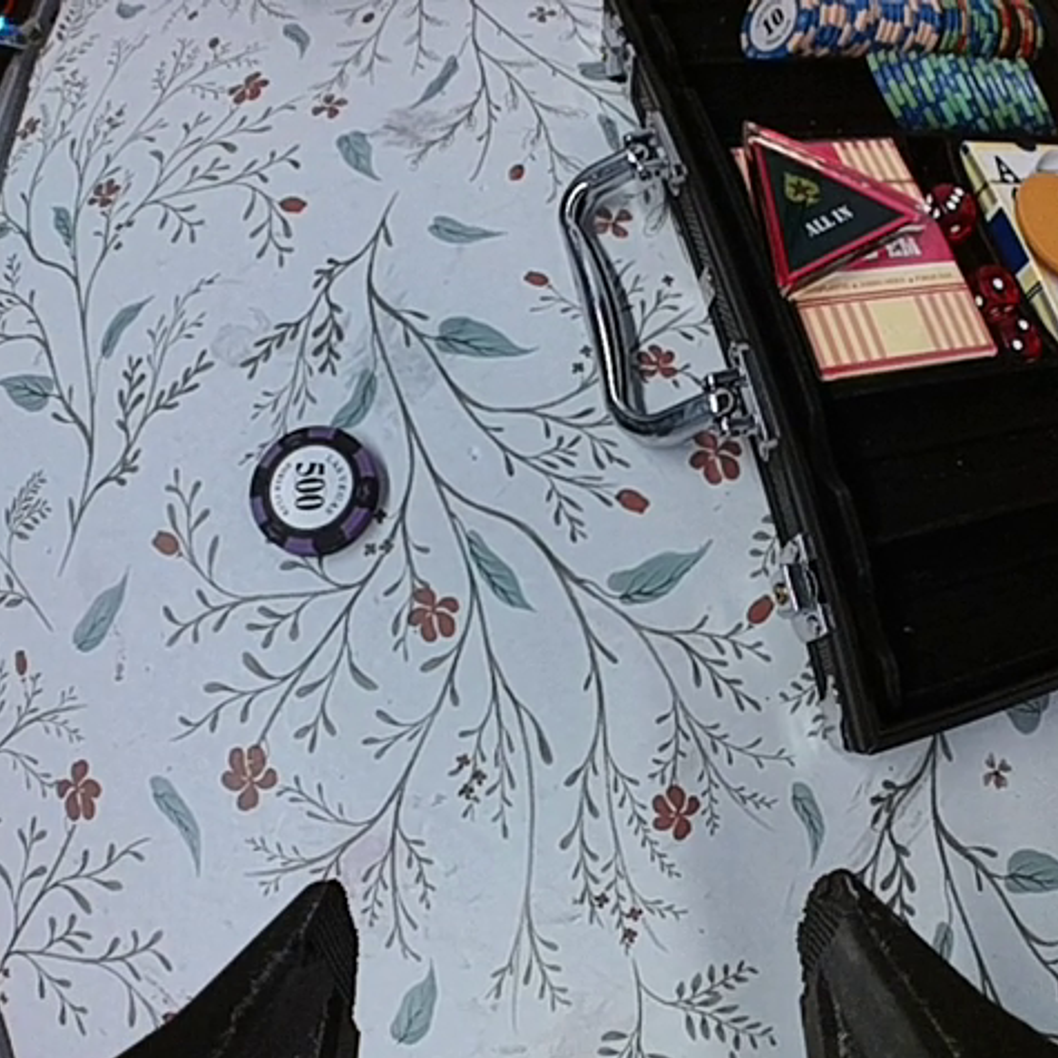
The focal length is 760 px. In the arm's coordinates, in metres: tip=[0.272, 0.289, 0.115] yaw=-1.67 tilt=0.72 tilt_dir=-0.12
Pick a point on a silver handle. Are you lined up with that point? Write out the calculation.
Silver handle: pixel (638, 161)
Where the gripper would land, going straight down: (572, 830)
Gap right in the image: about 0.025 m
Gap up in the image: about 0.205 m
Image right, in the arm's axes = (cos(yaw), sin(yaw)) = (cos(-1.67), sin(-1.67)) = (-0.099, -0.995)
Image up, in the arm's axes = (-sin(yaw), cos(yaw)) = (0.995, -0.099)
Move = gap right * image right + gap up * image up = 0.025 * (-0.099, -0.995) + 0.205 * (0.995, -0.099) = (0.201, -0.045) m
Goal = tip + move = (0.272, 0.289) + (0.201, -0.045) = (0.473, 0.244) m
Length of the move = sqrt(0.201^2 + (-0.045)^2) = 0.206 m
Lined up (within 0.02 m)? 0.206 >= 0.02, so no
